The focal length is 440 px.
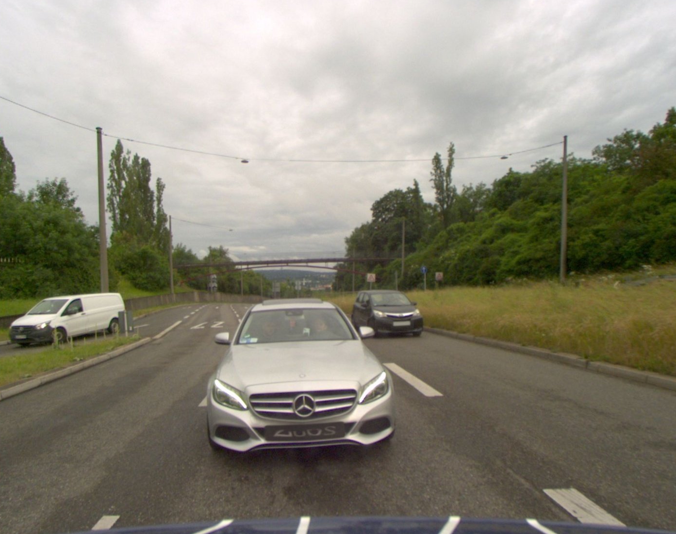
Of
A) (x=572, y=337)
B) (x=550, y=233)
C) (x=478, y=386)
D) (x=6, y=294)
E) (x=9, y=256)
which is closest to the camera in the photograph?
(x=478, y=386)

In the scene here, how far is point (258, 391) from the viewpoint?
12.7 feet

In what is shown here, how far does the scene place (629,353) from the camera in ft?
26.4

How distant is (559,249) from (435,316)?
85.4 ft

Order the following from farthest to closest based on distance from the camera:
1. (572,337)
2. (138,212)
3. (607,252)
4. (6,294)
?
(138,212) → (607,252) → (6,294) → (572,337)

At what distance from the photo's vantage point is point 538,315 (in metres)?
11.6

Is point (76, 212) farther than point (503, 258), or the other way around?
point (503, 258)

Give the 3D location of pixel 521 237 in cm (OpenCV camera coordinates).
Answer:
(1785, -275, 4532)

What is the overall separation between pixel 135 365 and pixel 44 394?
3.08m

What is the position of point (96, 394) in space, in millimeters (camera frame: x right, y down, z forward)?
(-4246, 2242, 7305)

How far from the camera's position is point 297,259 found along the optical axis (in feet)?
248

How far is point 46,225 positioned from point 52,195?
16.9 ft

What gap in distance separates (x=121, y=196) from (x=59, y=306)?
55.5 meters

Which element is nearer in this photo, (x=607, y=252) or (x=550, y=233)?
(x=607, y=252)

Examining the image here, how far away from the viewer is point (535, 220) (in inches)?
1691

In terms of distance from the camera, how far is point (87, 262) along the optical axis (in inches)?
1222

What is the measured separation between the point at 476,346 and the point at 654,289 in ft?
13.7

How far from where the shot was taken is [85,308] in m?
17.7

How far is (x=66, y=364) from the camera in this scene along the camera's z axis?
32.8ft

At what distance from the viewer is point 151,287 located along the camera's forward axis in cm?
4766

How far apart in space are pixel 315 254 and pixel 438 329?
6101 cm

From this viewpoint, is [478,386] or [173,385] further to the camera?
[173,385]

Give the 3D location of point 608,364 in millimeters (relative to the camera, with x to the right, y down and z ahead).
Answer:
(4756, 1755, 8128)
